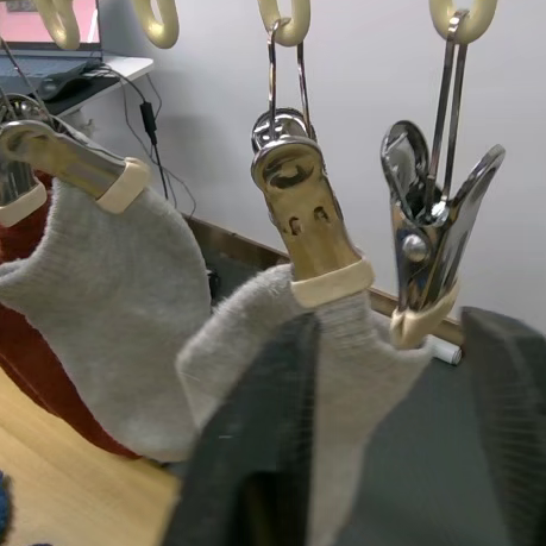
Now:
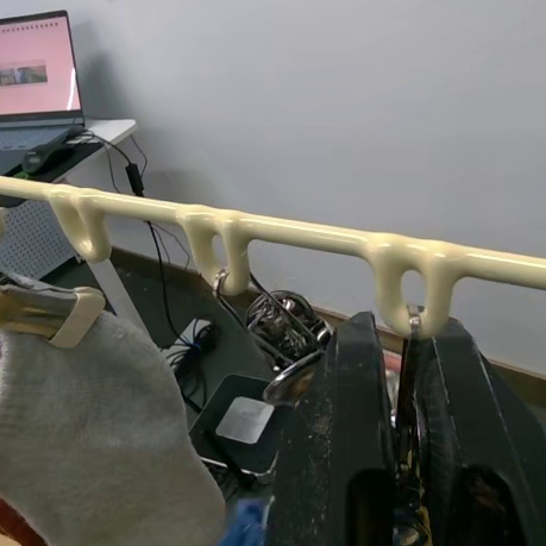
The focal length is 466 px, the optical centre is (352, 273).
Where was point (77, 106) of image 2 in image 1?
[97, 39]
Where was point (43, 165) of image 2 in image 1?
[58, 94]
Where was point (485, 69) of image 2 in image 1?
[505, 36]
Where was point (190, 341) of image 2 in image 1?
hidden
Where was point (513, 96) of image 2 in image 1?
[530, 66]
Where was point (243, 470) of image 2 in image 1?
hidden
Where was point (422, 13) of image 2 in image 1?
out of view
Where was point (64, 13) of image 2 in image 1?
out of view
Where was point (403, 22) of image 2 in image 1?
out of view
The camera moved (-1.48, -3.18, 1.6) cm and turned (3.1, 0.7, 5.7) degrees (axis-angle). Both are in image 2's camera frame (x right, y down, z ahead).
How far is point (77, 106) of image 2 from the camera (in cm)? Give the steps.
Match in image 1: (97, 39)
Lens distortion: small
With the camera's turn undone = (97, 39) rotated by (-3.1, -0.7, -5.7) degrees = (75, 94)
Disparity in y = 94 − 106 = -12 px
Pixels from centre = 94 − 273 = -179 px
Depth = (focal length × move down − pixels from centre × move ahead) / disparity = (466 × (-3.18) − (-179) × 1.6) / (-12) = (-1481.88 − (-286.4)) / (-12) = -1195.48 / (-12) = 99.6 cm
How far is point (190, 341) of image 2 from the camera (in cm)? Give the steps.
Match in image 1: hidden, so can't triangulate
Depth ≈ 119.1 cm
